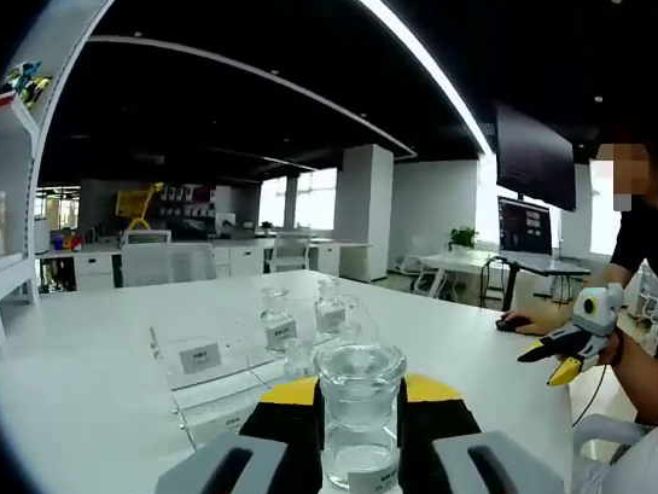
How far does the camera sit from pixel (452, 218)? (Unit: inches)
roughly 175.0 in
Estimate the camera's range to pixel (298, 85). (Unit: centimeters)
roughly 260.4 cm
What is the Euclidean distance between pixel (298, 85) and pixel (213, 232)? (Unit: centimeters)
roughly 371.7 cm
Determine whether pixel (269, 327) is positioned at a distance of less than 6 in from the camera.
no
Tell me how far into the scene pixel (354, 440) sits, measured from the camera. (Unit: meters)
roughly 0.091 m
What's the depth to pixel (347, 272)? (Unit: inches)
roughly 169.2 in
